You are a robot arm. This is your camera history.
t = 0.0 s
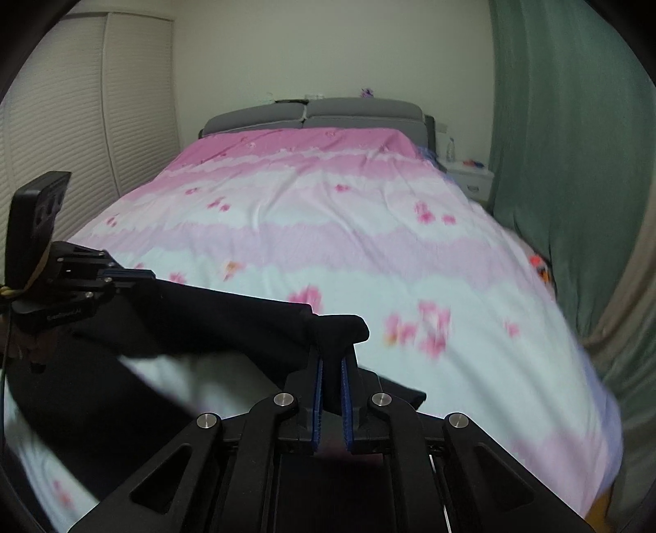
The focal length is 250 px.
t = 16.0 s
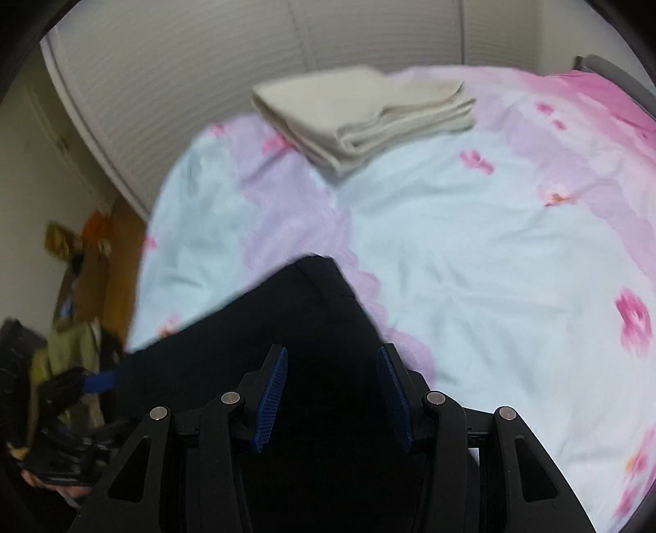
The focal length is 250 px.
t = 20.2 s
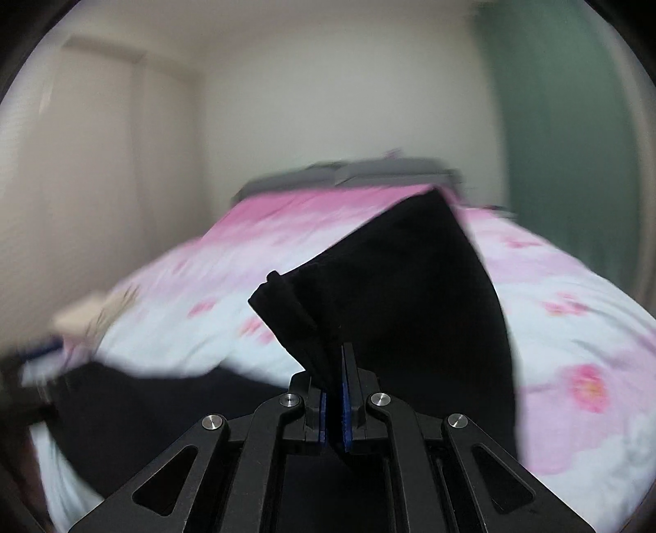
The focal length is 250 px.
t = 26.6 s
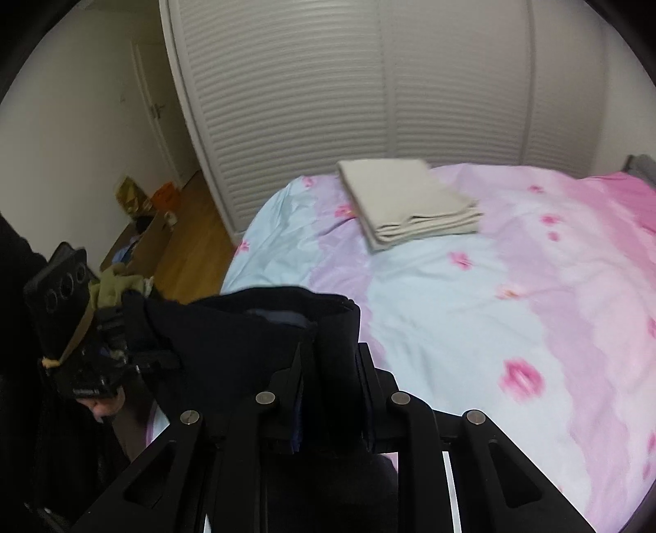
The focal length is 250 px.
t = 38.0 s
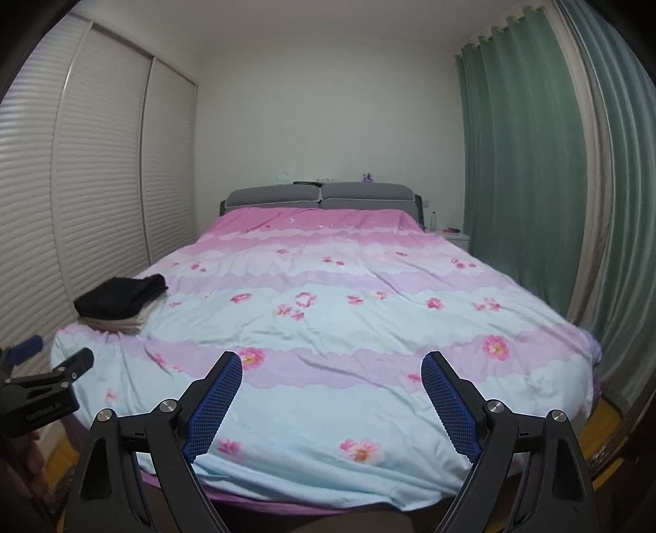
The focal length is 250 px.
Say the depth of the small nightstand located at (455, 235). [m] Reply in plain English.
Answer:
It's roughly 2.39m from the lens.
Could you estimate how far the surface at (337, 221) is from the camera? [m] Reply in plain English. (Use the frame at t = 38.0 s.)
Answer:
That's 1.72m.
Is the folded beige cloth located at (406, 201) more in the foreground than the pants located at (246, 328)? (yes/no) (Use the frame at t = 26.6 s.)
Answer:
No
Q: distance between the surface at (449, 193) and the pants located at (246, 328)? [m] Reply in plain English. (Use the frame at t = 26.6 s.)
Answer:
Looks like 0.50m.
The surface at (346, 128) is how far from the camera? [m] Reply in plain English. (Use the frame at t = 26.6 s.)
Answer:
1.00m from the camera.
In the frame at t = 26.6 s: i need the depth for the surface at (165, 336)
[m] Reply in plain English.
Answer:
Looks like 0.19m.
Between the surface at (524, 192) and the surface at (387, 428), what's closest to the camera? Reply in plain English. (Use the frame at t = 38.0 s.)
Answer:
Looks like the surface at (387, 428).
